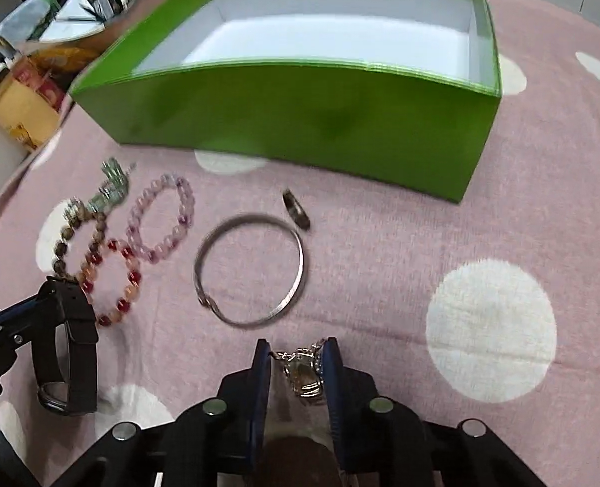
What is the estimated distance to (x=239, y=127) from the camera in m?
0.158

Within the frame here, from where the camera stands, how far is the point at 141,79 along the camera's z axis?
13.7 centimetres

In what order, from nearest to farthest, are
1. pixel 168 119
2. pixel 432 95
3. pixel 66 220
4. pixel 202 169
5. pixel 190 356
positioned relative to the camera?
pixel 432 95 → pixel 190 356 → pixel 168 119 → pixel 202 169 → pixel 66 220

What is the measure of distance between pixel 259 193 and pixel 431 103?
0.350 feet

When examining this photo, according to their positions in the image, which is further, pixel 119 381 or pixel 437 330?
pixel 119 381

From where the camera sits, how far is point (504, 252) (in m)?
0.130

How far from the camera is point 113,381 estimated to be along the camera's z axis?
0.146 m

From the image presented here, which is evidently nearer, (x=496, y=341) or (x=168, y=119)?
(x=496, y=341)

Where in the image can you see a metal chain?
[303,370]

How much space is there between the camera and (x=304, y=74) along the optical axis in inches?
4.21

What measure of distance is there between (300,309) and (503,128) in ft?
0.563

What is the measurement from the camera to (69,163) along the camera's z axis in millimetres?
253

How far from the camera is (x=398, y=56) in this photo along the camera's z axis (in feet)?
0.657

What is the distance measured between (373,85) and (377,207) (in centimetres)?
6.8

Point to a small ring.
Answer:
[296, 208]

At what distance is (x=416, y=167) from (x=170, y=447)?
143 mm

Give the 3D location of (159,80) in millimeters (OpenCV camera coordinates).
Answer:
(-74, -88, 134)

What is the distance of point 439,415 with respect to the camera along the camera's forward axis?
10.8cm

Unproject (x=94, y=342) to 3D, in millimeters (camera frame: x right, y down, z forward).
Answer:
(-101, 46, 120)

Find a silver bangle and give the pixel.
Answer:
(251, 270)
